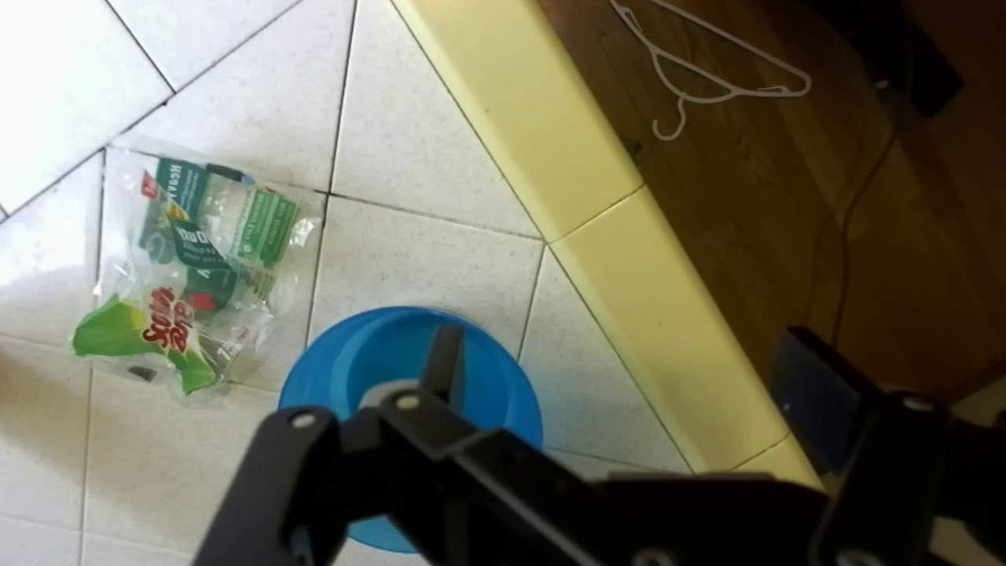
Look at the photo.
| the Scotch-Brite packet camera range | 27 centimetres. |
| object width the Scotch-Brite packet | 9 centimetres. |
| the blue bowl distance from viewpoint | 30 centimetres. |
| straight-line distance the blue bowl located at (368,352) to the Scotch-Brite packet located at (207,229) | 10 centimetres. |
